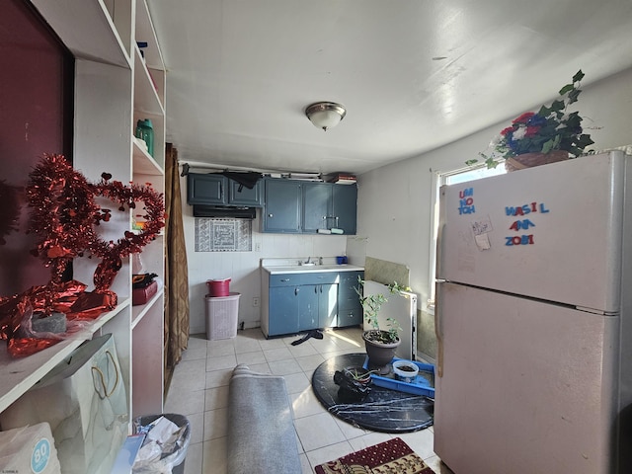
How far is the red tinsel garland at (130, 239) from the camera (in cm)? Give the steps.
Endpoints: (105, 173), (105, 289)
True size ~ 36.7 cm
Apparent size = 289 - 173 = 116 px
Focal length ~ 260 px
Depth = focal length * true size / apparent size = 260 * 36.7 / 116 = 82.3 cm
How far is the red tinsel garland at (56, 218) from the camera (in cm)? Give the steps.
Endpoints: (47, 154), (58, 284)
True size ~ 32.3 cm
Apparent size = sqrt((58 - 47)**2 + (284 - 154)**2) = 130 px
Depth = focal length * true size / apparent size = 260 * 32.3 / 130 = 64.6 cm
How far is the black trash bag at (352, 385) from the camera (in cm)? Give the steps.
Endpoints: (333, 375), (369, 393)
True size ~ 33.3 cm
Apparent size = sqrt((369 - 333)**2 + (393 - 375)**2) = 40 px
Depth = focal length * true size / apparent size = 260 * 33.3 / 40 = 216.4 cm
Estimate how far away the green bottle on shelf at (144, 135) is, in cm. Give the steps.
Endpoints: (149, 119), (149, 154)
True size ~ 17.7 cm
Apparent size = 154 - 119 = 35 px
Depth = focal length * true size / apparent size = 260 * 17.7 / 35 = 131.5 cm
